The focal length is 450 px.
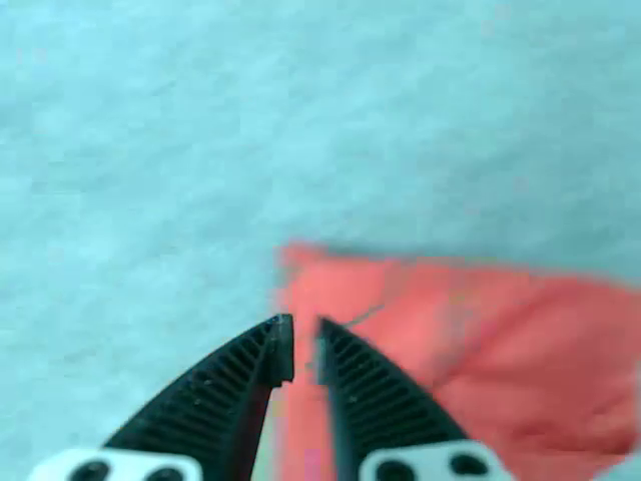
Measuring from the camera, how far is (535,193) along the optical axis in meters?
0.22

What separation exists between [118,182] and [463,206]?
16.6cm

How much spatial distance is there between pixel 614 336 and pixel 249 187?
192 millimetres

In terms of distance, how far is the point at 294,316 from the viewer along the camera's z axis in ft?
0.75

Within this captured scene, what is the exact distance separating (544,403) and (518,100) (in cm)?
14.6

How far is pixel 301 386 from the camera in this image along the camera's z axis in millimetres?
234

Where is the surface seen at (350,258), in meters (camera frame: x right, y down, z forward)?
(0.020, 0.010, 0.226)

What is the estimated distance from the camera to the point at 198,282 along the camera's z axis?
226mm

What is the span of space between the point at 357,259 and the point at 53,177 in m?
0.15

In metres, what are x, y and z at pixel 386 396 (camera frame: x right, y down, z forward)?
(0.015, 0.032, 0.091)

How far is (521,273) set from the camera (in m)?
0.23

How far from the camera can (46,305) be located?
22.7cm

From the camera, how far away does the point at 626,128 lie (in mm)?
218

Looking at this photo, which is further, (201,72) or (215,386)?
(201,72)

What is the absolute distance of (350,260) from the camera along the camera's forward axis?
0.23m

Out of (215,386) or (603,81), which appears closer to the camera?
(215,386)

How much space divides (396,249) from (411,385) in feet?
0.44

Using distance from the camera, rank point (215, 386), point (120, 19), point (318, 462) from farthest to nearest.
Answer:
point (318, 462) > point (120, 19) > point (215, 386)

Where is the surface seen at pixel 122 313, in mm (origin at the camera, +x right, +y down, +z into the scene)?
(-94, 38, 229)

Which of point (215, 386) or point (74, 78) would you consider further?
point (74, 78)

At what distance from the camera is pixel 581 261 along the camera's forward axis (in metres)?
0.23

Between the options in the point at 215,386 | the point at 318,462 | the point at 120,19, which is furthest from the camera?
the point at 318,462

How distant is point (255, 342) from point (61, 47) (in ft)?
0.57
